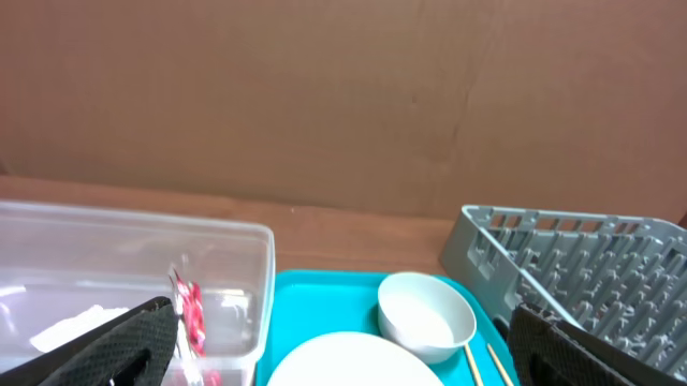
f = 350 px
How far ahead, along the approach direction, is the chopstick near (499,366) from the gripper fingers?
I'd say 8.3 inches.
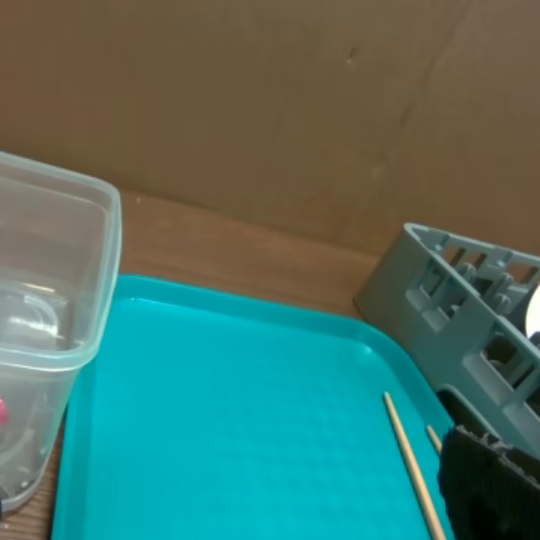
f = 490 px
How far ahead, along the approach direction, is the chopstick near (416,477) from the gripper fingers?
I'd say 6.7 inches.
